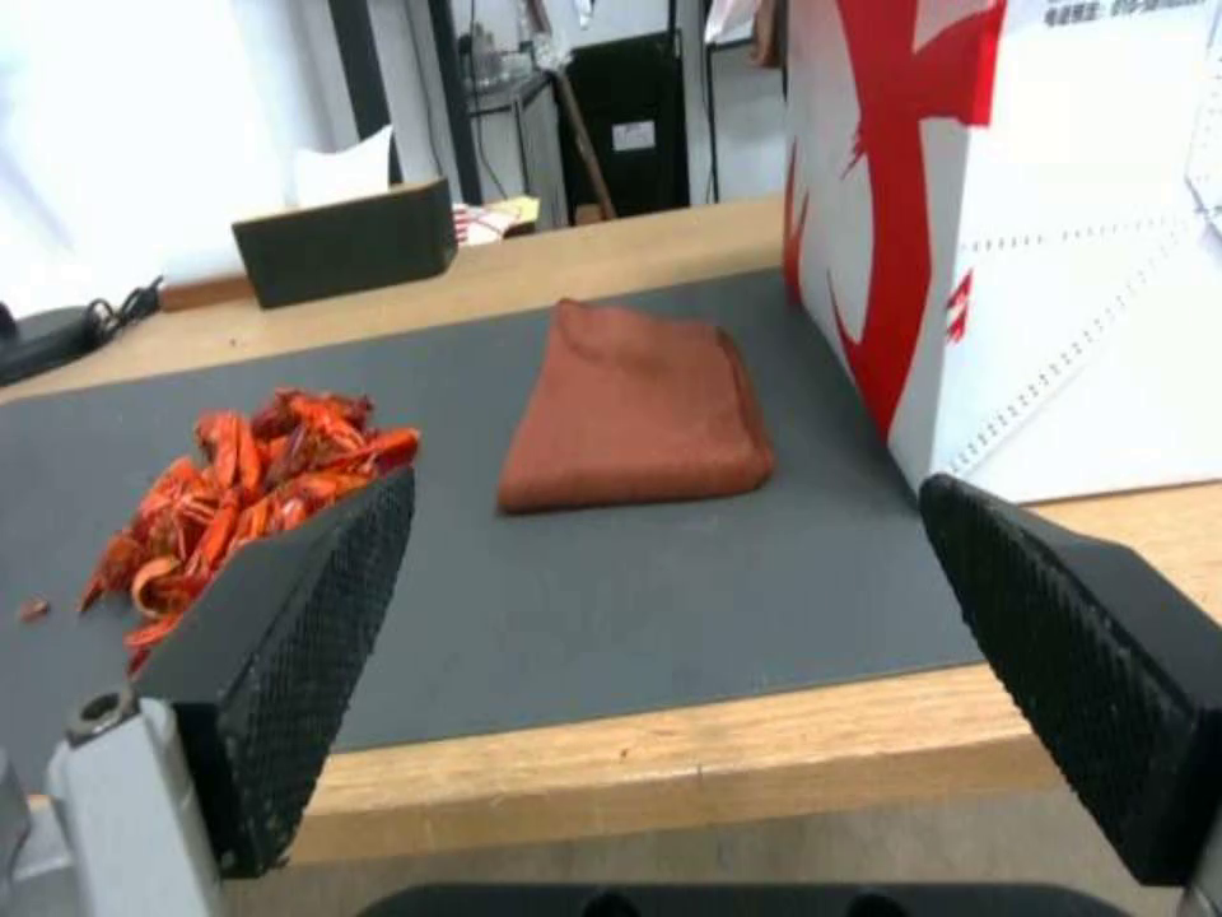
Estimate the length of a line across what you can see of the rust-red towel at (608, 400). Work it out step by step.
Physical span: about 13.8 cm
Edges: (527, 407), (751, 389)
Span in the image = sqrt((751 - 527)^2 + (407 - 389)^2) = 225 px
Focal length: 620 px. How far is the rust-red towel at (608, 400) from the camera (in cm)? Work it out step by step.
Depth = focal length * physical span / span in the image = 620 * 13.8 / 225 = 38.0 cm
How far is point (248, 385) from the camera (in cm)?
55.7
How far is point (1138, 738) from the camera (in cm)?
7.5
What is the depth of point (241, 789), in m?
0.071
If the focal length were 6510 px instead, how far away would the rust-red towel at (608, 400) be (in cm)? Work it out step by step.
Depth = focal length * physical span / span in the image = 6510 * 13.8 / 225 = 399.3 cm
